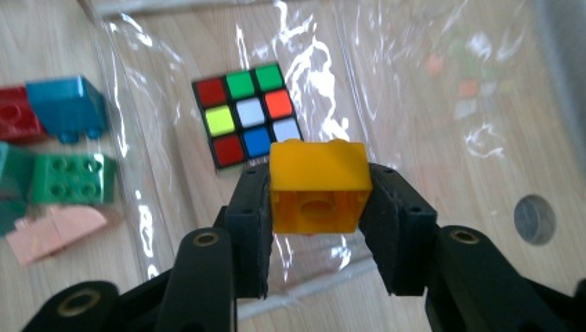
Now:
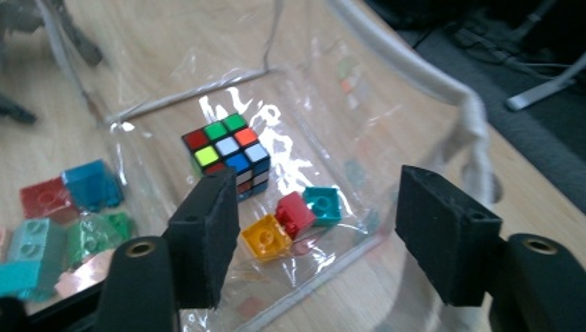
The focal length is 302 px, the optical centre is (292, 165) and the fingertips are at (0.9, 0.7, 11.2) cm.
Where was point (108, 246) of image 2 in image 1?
[81, 199]
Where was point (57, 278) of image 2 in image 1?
[13, 223]
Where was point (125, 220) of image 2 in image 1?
[104, 165]
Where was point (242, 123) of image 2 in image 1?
[279, 81]
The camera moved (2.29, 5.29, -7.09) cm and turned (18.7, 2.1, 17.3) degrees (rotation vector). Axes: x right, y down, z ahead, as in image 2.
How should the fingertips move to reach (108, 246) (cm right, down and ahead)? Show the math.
Same point in image 1: (81, 199)
Lens distortion: small
With the camera's turn undone = (81, 199) rotated by (-18.7, -2.1, -17.3) degrees = (72, 385)
Disparity in y = 385 - 246 = 139 px
Pixels from centre = 385 - 165 = 220 px
Depth = (focal length * move down - pixels from centre * move ahead) / disparity = (302 * 5.29 - 220 * (-7.09)) / 139 = (1597.58 - (-1559.8)) / 139 = 3157.38 / 139 = 22.7 cm
Right of the camera: about -14.0 cm
Down from the camera: about 6.2 cm
Offset = (right, down, depth) - fingertips = (-14.0, 6.2, 22.7) - (0.9, 0.7, 11.2) = (-14.9, 5.5, 11.5) cm
If I closed now, would that point be between the fingertips? no
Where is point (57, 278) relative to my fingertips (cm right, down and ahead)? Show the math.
Same point in image 1: (13, 223)
Lens distortion: small
With the camera's turn undone = (13, 223) rotated by (-18.7, -2.1, -17.3) degrees = (-11, 448)
Disparity in y = 448 - 278 = 170 px
Pixels from centre = 448 - 165 = 283 px
Depth = (focal length * move down - pixels from centre * move ahead) / disparity = (302 * 5.29 - 283 * (-7.09)) / 170 = (1597.58 - (-2006.47)) / 170 = 3604.05 / 170 = 21.2 cm
Right of the camera: about -16.7 cm
Down from the camera: about 8.0 cm
Offset = (right, down, depth) - fingertips = (-16.7, 8.0, 21.2) - (0.9, 0.7, 11.2) = (-17.6, 7.3, 10.0) cm
If I closed now, would that point be between the fingertips? no
